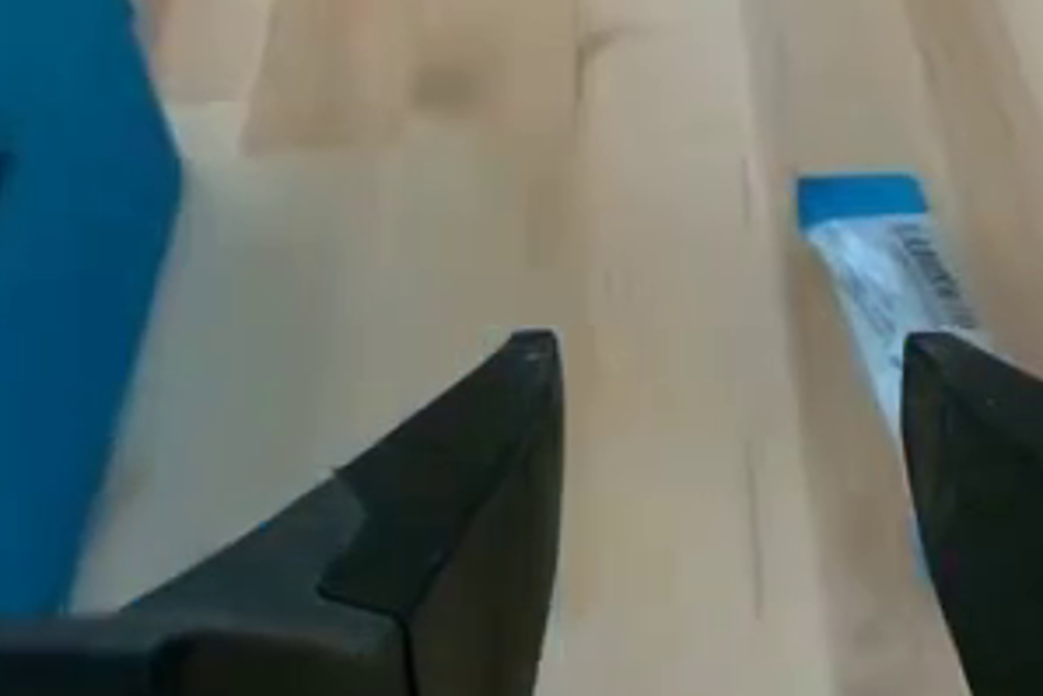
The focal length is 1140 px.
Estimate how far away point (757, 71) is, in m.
0.297
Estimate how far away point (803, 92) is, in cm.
29.1
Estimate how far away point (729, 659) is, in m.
0.208
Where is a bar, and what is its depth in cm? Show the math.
Pixel: (894, 274)
Opposite edges: (846, 311), (945, 267)
Apparent span = sqrt((945 - 846)**2 + (311 - 267)**2) = 108 px
True span ~ 2.3 cm
Depth = focal length * true span / apparent span = 1140 * 2.3 / 108 = 24.3 cm
